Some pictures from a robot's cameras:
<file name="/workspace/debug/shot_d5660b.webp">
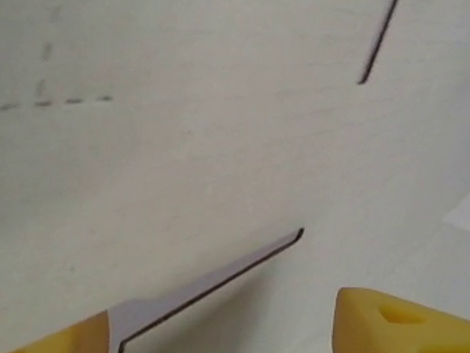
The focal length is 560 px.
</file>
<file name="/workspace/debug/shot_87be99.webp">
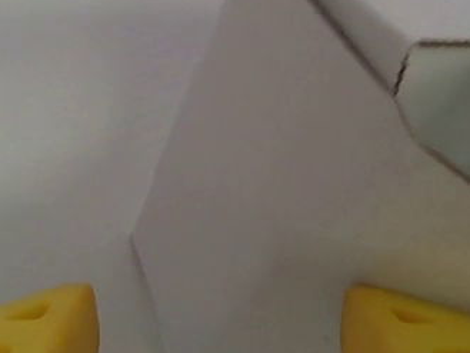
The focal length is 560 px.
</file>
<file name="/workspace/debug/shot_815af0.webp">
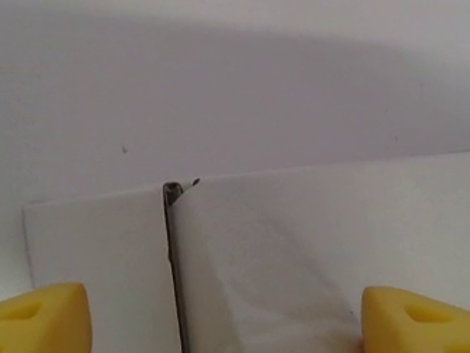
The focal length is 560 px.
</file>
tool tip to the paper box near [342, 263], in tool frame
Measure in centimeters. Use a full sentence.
Reaching the paper box near [342, 263] means the fingers travel 2.0 cm to the right, 0.2 cm up and 1.0 cm forward.
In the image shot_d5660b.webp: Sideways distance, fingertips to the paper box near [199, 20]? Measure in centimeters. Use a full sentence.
The sideways correction needed to align the end effector with the paper box near [199, 20] is 0.5 cm to the left.
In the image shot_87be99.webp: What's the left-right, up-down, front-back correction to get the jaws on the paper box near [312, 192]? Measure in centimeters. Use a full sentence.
Relative to the jaws and in their own frame, the paper box near [312, 192] is 1.2 cm to the right, 2.2 cm up and 0.4 cm forward.
